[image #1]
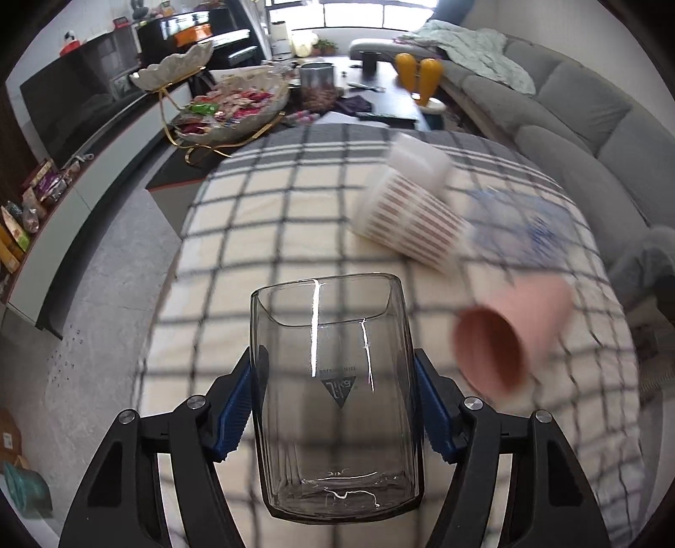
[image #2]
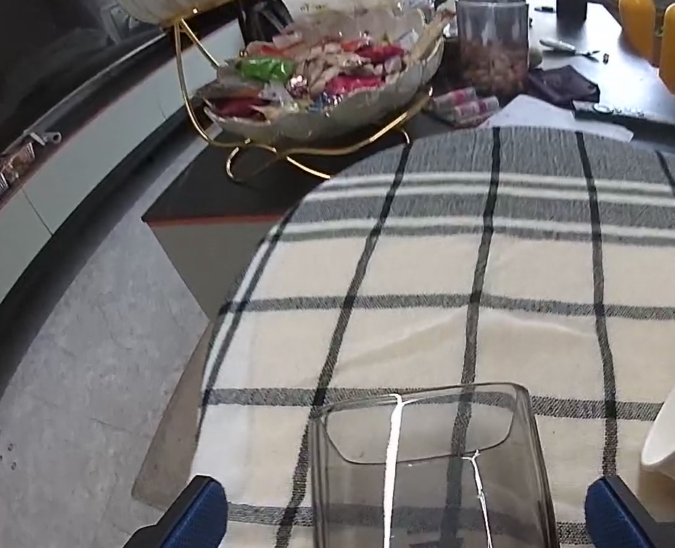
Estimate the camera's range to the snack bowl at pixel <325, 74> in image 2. Maybe 46.4 centimetres.
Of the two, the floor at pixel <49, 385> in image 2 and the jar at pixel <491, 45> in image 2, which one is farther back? The floor.
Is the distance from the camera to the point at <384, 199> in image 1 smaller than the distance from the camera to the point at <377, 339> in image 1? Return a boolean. false
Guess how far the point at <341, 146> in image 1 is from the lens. Roughly 32.9 centimetres from the viewpoint.
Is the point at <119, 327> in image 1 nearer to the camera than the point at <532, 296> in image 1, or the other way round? The point at <532, 296> in image 1 sits closer.
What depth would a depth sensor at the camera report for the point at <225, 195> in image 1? Approximately 28.5 centimetres.
